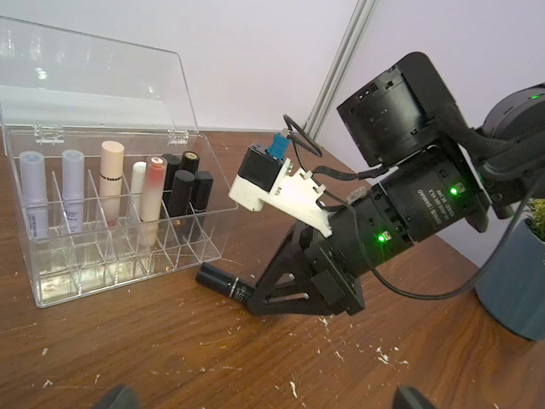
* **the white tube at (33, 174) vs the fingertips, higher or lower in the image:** Higher.
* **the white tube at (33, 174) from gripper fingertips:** 26.2 centimetres.
